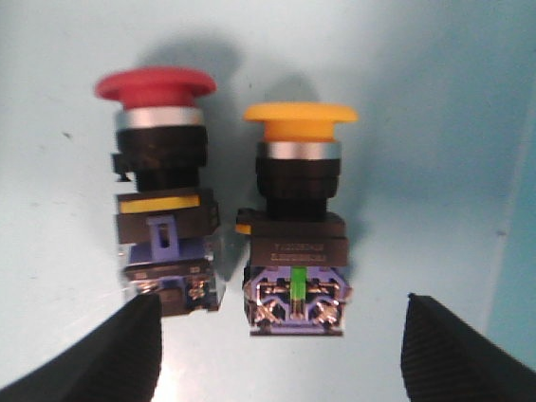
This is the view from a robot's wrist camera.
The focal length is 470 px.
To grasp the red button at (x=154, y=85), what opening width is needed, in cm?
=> roughly 1.2cm
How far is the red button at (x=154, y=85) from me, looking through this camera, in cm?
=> Somewhere near 14.6cm.
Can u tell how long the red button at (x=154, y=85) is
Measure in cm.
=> It comes to about 3.9cm.
